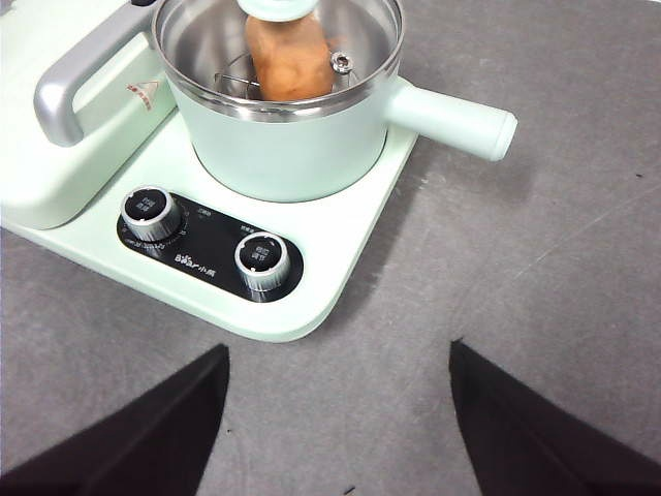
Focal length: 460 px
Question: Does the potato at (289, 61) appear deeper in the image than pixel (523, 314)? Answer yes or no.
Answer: no

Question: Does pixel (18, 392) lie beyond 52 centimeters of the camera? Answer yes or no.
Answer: no

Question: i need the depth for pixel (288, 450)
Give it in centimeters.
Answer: approximately 30.4 centimeters

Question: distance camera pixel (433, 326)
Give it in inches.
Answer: approximately 13.8 inches

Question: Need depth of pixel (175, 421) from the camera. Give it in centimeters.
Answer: approximately 9.0 centimeters

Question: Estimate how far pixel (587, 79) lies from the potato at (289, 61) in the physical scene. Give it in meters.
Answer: approximately 0.358 meters

